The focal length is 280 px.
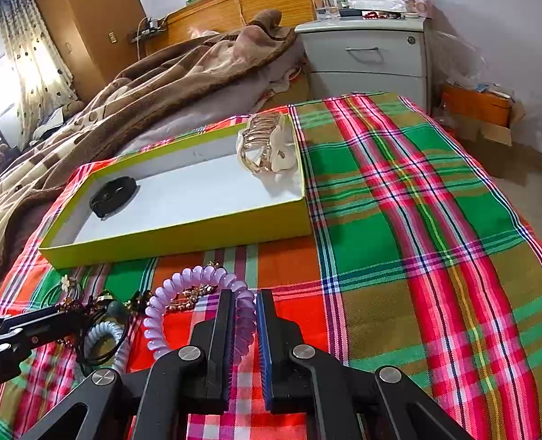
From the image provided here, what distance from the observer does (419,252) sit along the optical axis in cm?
16.3

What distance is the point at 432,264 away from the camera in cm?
15.4

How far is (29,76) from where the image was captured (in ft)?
4.843

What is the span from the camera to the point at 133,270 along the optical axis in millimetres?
210

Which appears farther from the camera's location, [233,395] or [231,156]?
[231,156]

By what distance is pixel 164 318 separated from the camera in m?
0.170

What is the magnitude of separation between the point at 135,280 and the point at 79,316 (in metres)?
0.057

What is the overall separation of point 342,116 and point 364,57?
547 millimetres

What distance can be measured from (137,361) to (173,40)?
1.948 meters

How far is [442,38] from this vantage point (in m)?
0.685

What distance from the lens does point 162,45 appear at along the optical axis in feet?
5.155

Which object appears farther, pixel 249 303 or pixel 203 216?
pixel 203 216

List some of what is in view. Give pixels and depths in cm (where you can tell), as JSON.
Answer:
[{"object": "purple spiral hair tie", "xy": [200, 287]}, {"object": "plaid cloth", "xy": [426, 241], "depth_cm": 16.7}]

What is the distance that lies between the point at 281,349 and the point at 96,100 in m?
1.438

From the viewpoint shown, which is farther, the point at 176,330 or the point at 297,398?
the point at 176,330

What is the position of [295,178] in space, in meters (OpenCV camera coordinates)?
(0.022, -0.037, 0.247)

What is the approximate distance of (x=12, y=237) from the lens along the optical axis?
0.380 meters

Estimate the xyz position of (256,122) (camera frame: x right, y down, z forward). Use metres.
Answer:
(-0.013, -0.091, 0.252)
